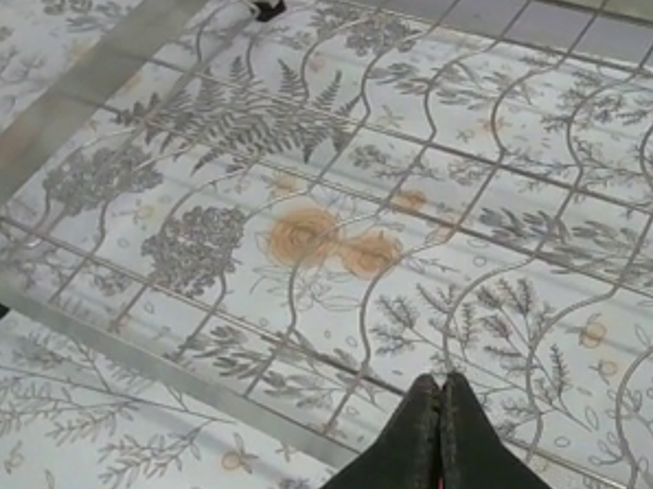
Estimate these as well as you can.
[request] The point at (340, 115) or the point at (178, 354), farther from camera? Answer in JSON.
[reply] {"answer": "point at (340, 115)"}
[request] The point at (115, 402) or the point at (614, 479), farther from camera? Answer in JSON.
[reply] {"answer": "point at (115, 402)"}
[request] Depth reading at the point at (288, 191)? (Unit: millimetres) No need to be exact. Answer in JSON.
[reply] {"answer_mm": 485}
